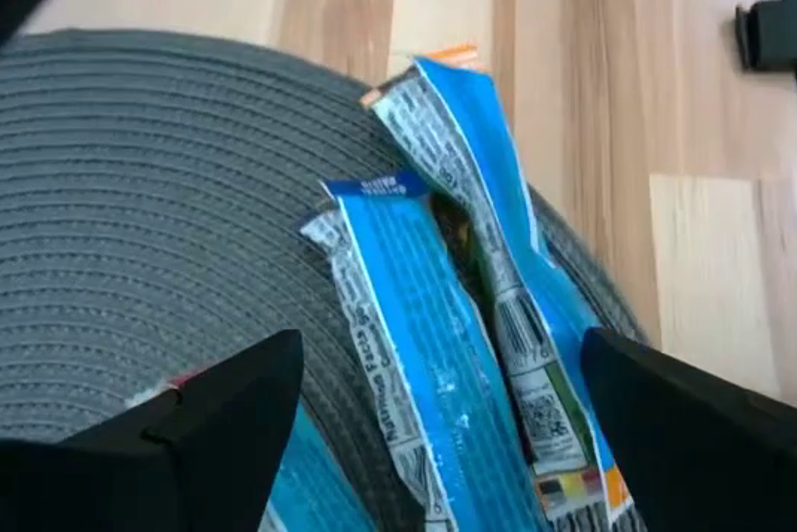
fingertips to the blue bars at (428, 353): 0.5 centimeters.
